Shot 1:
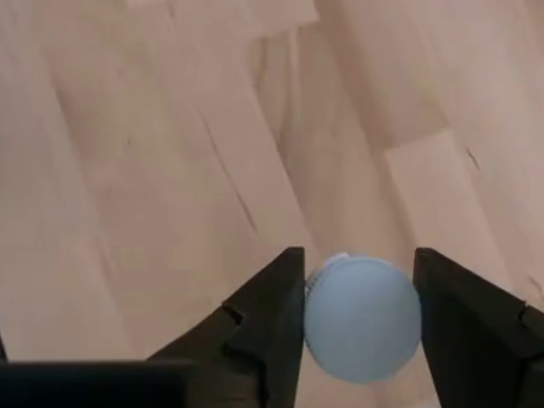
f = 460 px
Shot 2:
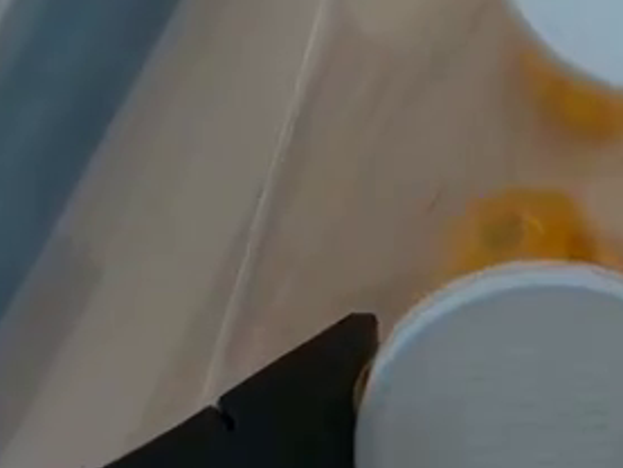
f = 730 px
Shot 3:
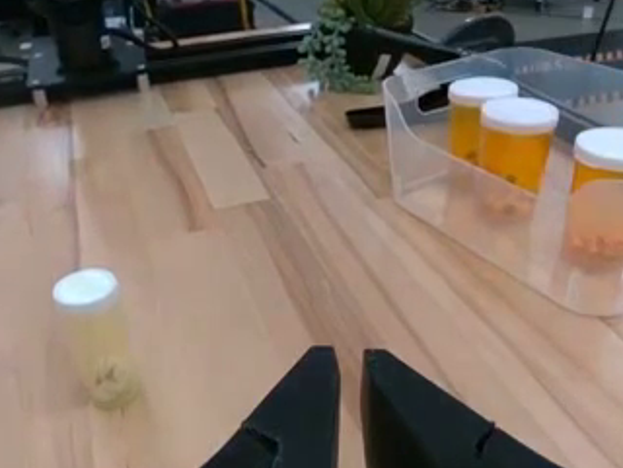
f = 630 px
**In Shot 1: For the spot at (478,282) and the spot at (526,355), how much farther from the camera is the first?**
0.024 meters

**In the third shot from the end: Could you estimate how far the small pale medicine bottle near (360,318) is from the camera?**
0.096 meters

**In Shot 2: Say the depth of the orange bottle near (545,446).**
0.073 meters

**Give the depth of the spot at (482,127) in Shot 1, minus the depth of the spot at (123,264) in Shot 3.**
-0.157 meters

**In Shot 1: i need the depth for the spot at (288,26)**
0.242 meters

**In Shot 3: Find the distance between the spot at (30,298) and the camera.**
0.368 meters

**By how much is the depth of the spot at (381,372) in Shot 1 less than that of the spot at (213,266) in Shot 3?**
0.297 meters

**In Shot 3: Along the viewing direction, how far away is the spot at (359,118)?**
0.584 meters

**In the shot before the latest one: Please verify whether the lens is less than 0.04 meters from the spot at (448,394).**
no

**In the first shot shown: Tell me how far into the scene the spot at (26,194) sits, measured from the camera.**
0.227 meters

